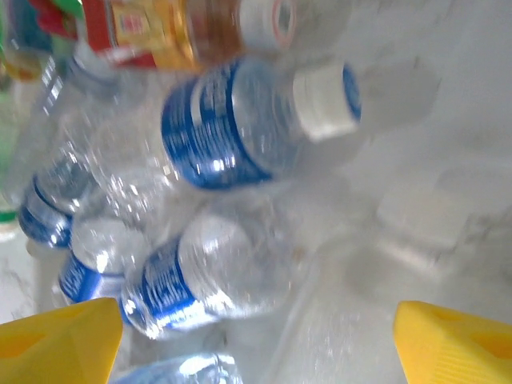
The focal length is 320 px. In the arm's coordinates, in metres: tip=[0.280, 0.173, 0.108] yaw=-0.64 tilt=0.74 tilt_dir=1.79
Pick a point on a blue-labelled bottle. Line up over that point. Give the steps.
Blue-labelled bottle: pixel (192, 281)
Spot straight below the gripper: (354, 266)
Offset right in the picture ~ -0.058 m
Offset up in the picture ~ -0.004 m
Picture right, in the arm's axes = (cos(yaw), sin(yaw)) = (cos(-0.64), sin(-0.64)) = (0.802, -0.597)
Picture up, in the arm's axes = (-sin(yaw), cos(yaw)) = (0.597, 0.802)
Move = offset right * picture right + offset up * picture up = -0.058 * (0.802, -0.597) + (-0.004) * (0.597, 0.802) = (-0.049, 0.031) m
Goal = tip + move = (0.280, 0.173) + (-0.049, 0.031) = (0.231, 0.204) m
Length of the move = sqrt((-0.049)**2 + 0.031**2) = 0.058 m
Lined up before moving (within 0.02 m)? 0.058 >= 0.02, so no
